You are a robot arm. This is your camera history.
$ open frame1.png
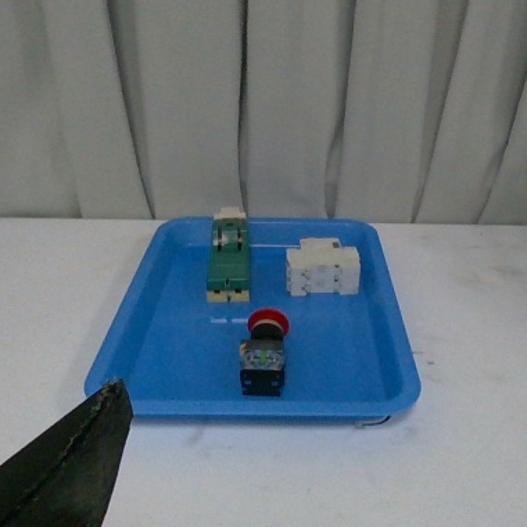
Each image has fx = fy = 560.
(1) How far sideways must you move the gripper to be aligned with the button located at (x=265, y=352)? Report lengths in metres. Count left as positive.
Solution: 0.033
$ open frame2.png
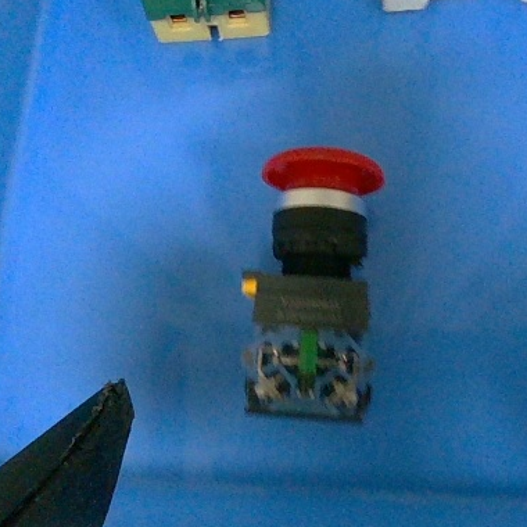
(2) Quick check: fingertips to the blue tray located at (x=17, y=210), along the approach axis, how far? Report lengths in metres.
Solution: 0.107
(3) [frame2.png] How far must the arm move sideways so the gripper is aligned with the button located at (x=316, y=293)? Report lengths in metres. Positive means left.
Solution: 0.003
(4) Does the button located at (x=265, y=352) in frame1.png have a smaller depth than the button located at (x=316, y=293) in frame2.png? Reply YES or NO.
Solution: NO
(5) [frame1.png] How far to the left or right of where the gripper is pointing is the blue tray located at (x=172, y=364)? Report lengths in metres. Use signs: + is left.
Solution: 0.118
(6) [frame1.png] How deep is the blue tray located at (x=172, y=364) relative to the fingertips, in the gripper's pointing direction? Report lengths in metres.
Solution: 0.312
